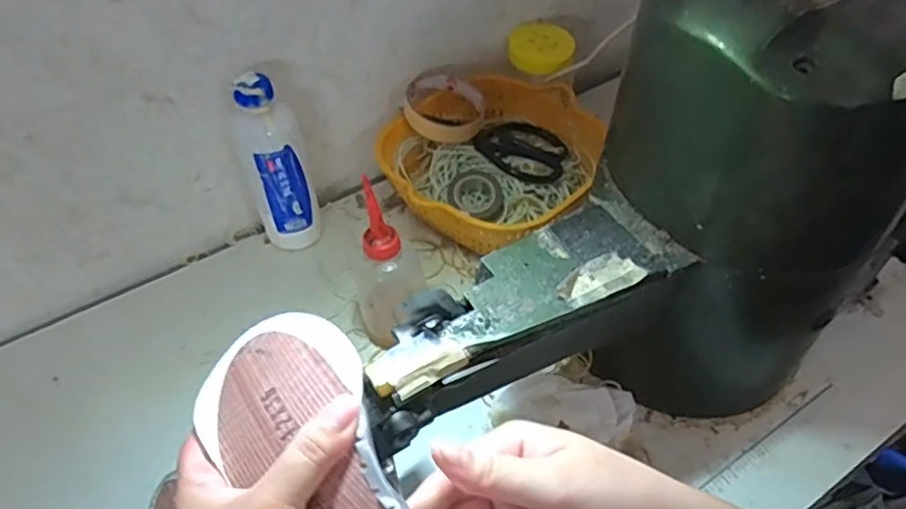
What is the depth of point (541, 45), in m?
0.71
